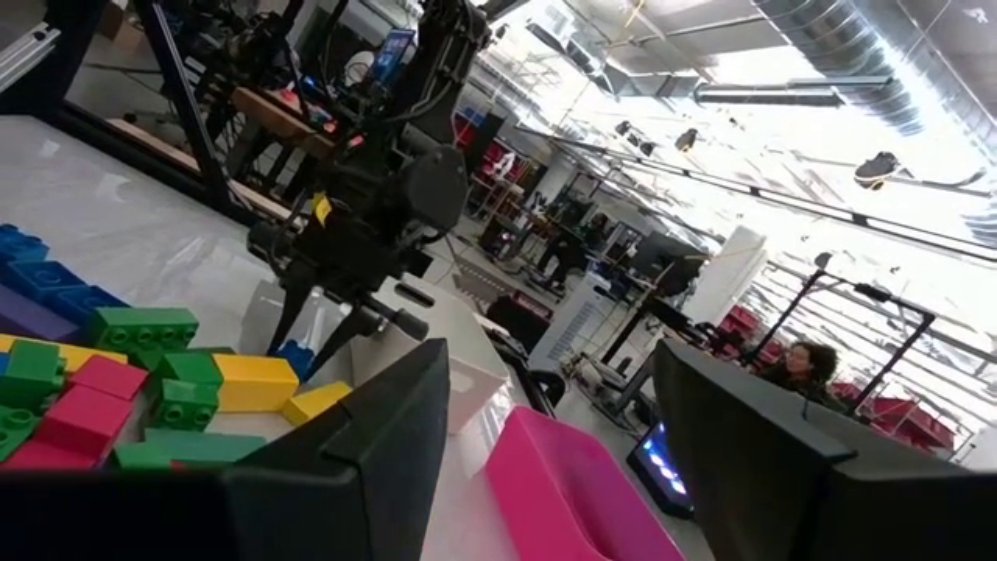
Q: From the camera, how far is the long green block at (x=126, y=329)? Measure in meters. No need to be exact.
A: It's roughly 0.33 meters from the lens.
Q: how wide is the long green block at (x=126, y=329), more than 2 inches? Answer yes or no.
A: No.
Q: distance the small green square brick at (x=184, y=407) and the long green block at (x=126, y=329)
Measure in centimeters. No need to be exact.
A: It comes to 8 centimeters.
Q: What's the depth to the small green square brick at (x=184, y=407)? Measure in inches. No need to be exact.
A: About 12 inches from the camera.
